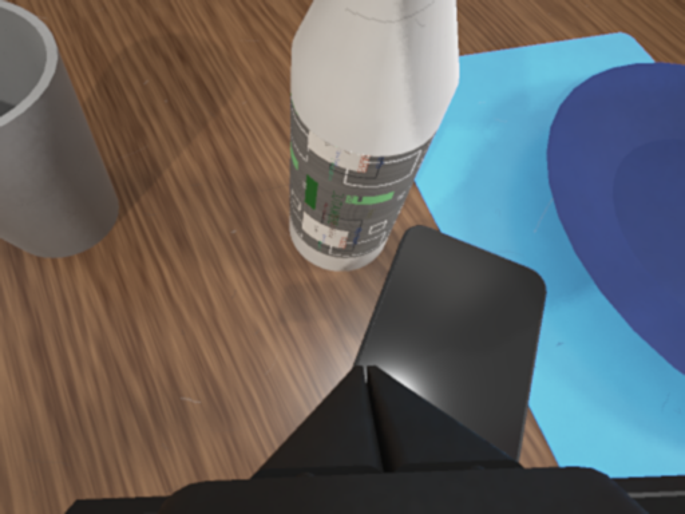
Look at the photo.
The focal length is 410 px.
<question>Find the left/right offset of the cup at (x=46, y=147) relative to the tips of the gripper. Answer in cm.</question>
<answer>left 10.6</answer>
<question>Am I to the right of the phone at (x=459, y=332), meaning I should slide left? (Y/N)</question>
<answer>N.</answer>
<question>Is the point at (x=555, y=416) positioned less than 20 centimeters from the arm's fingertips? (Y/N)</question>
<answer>Y.</answer>
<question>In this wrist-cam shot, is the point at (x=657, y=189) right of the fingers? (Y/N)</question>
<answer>Y.</answer>
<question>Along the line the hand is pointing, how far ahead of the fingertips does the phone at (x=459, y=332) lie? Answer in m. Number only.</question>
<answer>0.034</answer>
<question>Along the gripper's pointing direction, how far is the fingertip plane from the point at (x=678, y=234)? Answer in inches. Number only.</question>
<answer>3.2</answer>
